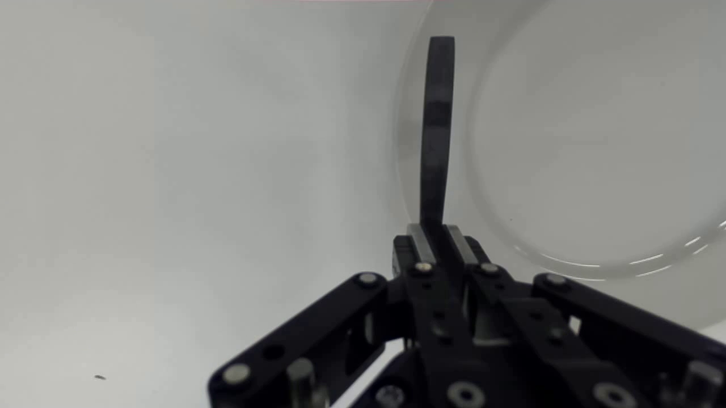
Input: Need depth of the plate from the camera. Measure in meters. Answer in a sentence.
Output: The camera is separated from the plate by 0.213 m.
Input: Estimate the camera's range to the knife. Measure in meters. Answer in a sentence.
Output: Looking through the camera, the knife is about 0.159 m away.
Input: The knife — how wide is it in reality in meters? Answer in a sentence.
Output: The knife has a width of 0.012 m.
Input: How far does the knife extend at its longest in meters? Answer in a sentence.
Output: At full length, the knife measures close to 0.079 m.
